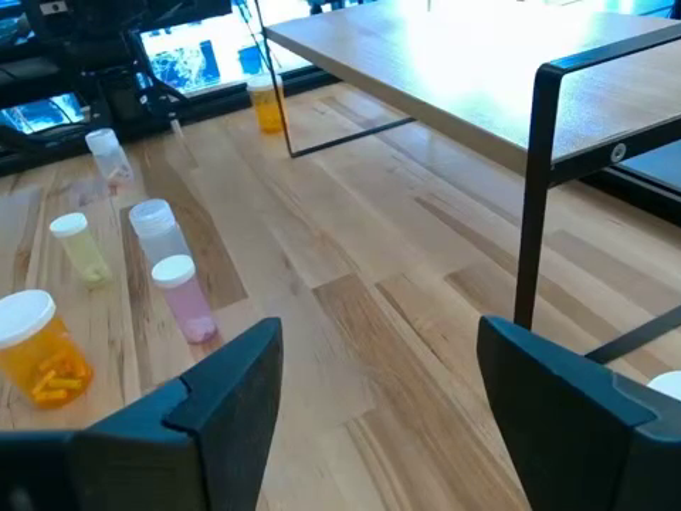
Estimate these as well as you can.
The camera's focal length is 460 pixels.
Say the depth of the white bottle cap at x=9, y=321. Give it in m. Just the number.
0.264
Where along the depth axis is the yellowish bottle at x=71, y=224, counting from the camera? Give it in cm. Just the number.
36.4
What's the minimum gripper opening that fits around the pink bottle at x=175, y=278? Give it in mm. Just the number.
23
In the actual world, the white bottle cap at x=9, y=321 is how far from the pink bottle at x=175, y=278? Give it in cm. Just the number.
9.5
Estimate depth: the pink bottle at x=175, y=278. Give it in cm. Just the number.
28.8
